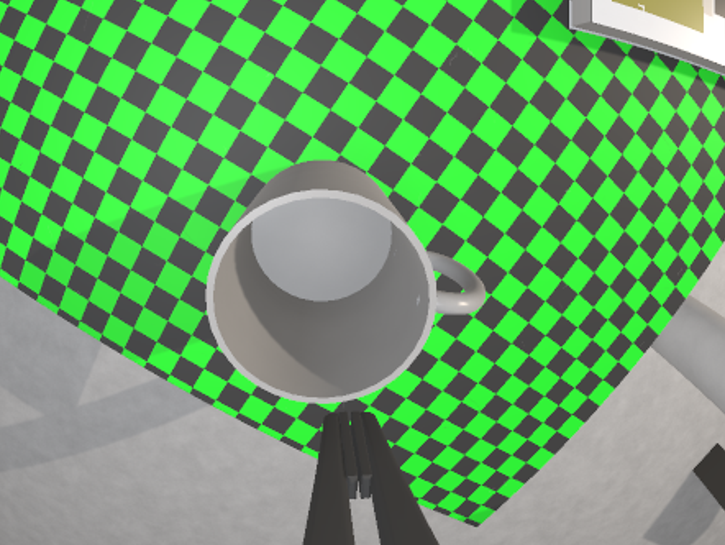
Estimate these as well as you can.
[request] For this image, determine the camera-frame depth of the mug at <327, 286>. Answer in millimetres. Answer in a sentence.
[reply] The depth is 296 millimeters.
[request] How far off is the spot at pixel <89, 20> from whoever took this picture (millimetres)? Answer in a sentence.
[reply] I'd say 230 millimeters.
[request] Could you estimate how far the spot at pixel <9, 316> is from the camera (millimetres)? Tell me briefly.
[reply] 988 millimeters, roughly.
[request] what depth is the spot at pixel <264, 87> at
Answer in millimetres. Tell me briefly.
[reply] About 257 millimeters.
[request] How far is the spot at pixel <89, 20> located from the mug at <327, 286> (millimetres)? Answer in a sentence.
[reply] The distance is about 228 millimeters.
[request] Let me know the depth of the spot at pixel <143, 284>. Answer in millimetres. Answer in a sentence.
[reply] Its depth is about 289 millimeters.
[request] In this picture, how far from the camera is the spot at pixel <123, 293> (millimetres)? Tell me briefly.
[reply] Roughly 289 millimeters from the viewpoint.
